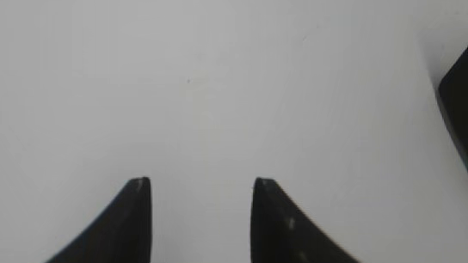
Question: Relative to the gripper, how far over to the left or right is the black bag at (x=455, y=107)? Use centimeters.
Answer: 24.1 centimeters right.

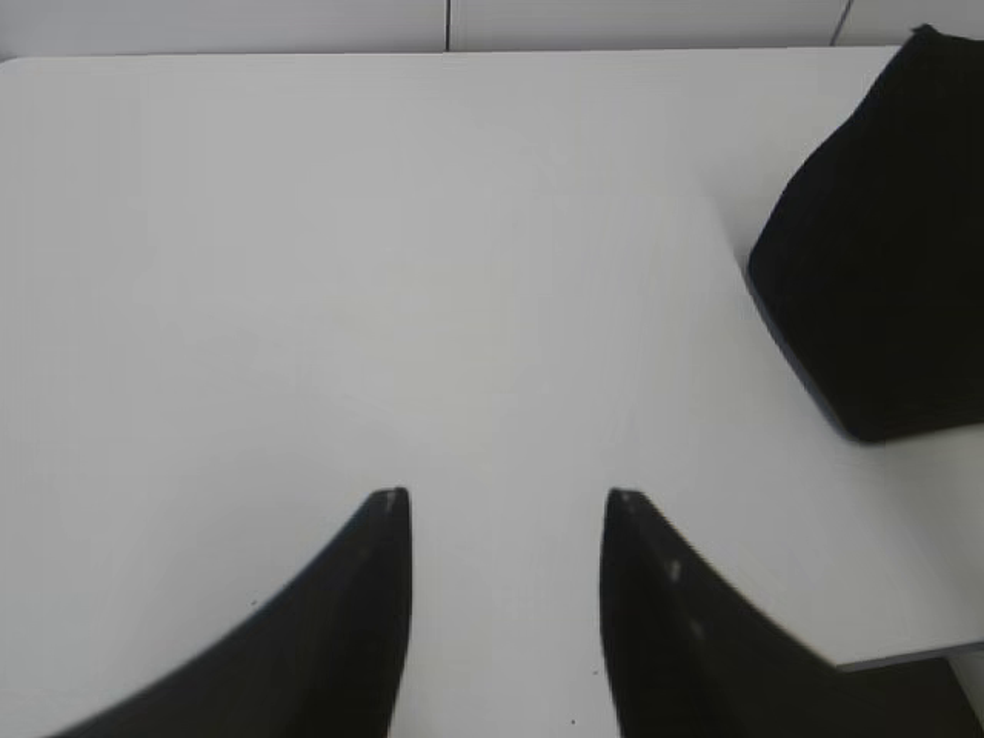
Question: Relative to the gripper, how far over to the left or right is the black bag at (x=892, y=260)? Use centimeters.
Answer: 18.9 centimeters right.

